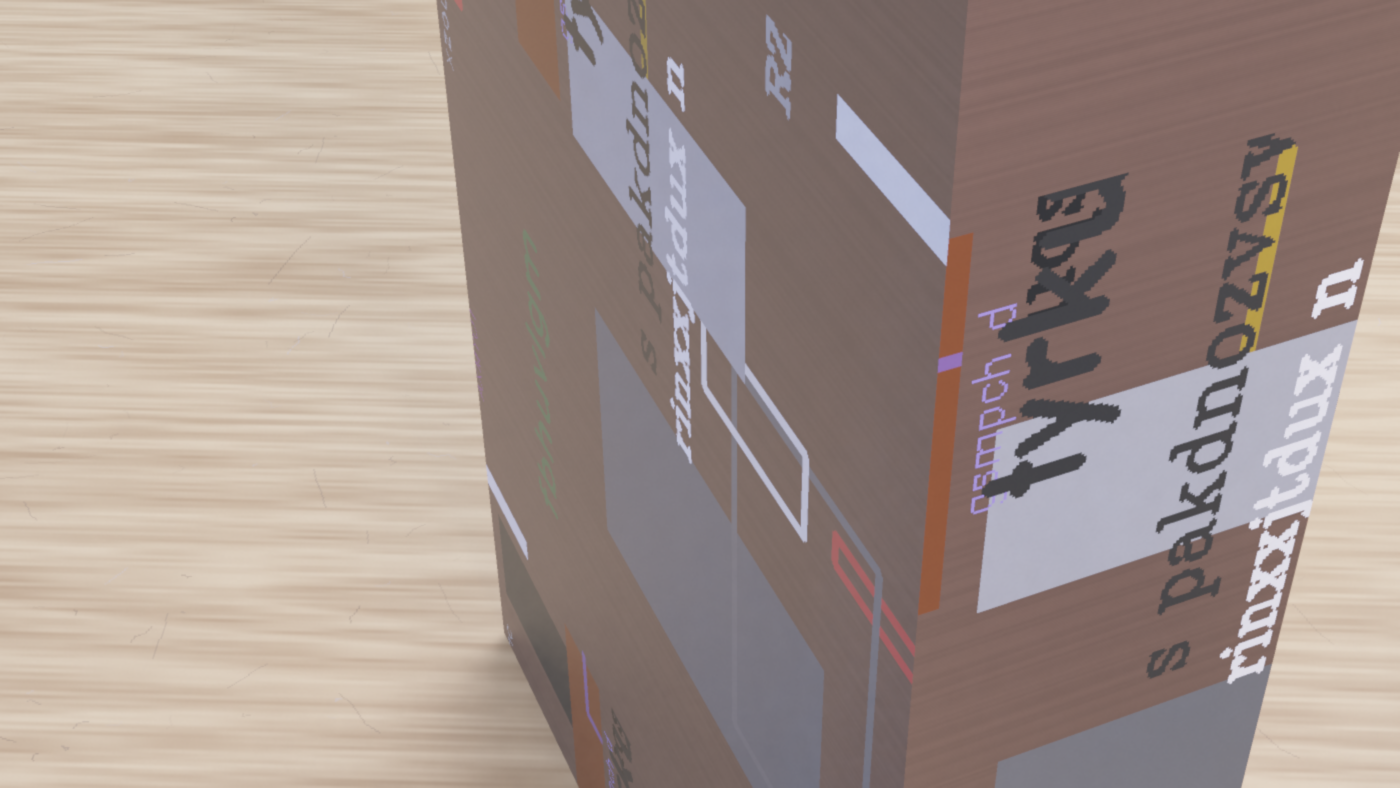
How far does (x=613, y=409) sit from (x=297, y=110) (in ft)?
1.20

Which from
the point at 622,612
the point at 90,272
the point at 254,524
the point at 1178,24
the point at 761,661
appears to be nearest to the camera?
the point at 1178,24

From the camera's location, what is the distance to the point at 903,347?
8.80 inches

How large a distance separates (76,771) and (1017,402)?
313 mm

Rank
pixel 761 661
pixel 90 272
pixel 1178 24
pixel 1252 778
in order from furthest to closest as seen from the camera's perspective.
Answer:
pixel 90 272, pixel 1252 778, pixel 761 661, pixel 1178 24

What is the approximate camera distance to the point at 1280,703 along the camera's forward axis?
0.48 m

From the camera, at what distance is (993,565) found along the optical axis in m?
0.24

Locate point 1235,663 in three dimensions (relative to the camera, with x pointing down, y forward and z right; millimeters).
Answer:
(36, 275, 71)

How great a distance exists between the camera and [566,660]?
17.24 inches

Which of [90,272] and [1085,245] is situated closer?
[1085,245]

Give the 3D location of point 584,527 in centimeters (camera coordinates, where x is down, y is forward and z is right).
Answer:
(2.5, 38.9, -2.2)

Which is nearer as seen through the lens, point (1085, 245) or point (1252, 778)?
point (1085, 245)

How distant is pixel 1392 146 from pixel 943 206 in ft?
0.18

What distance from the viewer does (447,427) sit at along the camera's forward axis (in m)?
0.56

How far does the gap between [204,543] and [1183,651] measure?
318mm

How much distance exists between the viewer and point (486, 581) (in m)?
0.51

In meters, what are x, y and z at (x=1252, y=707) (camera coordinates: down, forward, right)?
(0.043, 0.283, 0.076)

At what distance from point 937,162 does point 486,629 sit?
317mm

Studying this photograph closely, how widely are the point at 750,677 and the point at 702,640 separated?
0.070ft

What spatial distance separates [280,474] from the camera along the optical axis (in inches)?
21.42

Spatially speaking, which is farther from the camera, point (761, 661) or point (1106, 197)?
point (761, 661)

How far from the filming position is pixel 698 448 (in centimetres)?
30.6

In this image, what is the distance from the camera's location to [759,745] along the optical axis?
317 millimetres
